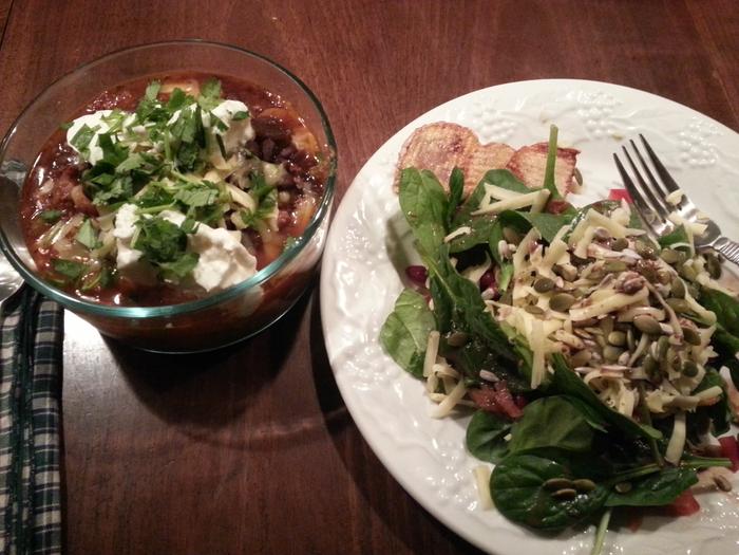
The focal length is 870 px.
Question: What distance is there between the red chili sauce @ column 265, row 146 and the shredded cheese @ column 509, row 204?
1. 12.7 cm
2. 8.9 cm
Answer: 1.

Question: between the shredded cheese @ column 509, row 204 and pixel column 166, row 5 which is further from camera
1. the shredded cheese @ column 509, row 204
2. pixel column 166, row 5
Answer: 2.

Question: Is pixel column 363, row 365 out past 70 cm from the camera?
1. Yes
2. No
Answer: 2.

Question: Quick one: depth of the baby spinach leaf @ column 538, row 497?
1. 37.8 cm
2. 21.1 cm
3. 11.8 cm
Answer: 1.

Question: The diced tomato @ column 496, row 400 is how far from the camera?
1. 4.5 cm
2. 19.4 cm
3. 40.4 cm
4. 9.3 cm
Answer: 3.

Question: For this image, determine the depth of the red chili sauce @ column 265, row 146.
1. 29.2 cm
2. 44.1 cm
3. 66.7 cm
Answer: 2.

Question: Estimate the distance between the camera and pixel column 148, row 196.
1. 40.4 cm
2. 74.6 cm
Answer: 1.

